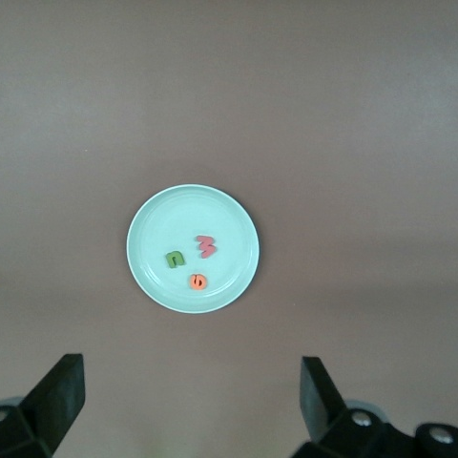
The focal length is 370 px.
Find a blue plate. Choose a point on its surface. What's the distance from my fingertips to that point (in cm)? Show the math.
Where the fingertips would meet: at (195, 364), depth ≈ 16.4 cm
Blue plate: at (184, 212), depth ≈ 55.8 cm
Ahead = object depth - fingertip depth = 55.8 - 16.4 = 39.4 cm
Right of the fingertips ≈ -4.2 cm
Down from the fingertips ≈ -8.7 cm
Total distance = sqrt(ahead^2 + right^2 + down^2) = sqrt(39.4^2 + (-4.2)^2 + (-8.7)^2) = 40.6 cm
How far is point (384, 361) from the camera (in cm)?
59.0
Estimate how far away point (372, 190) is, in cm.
54.4
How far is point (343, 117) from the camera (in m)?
0.53
